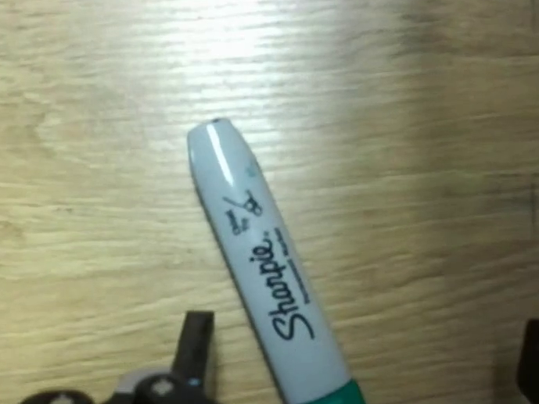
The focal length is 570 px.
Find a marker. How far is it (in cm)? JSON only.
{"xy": [318, 388], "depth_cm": 16.8}
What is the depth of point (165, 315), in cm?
19.2
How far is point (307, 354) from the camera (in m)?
0.17
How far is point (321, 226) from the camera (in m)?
0.19
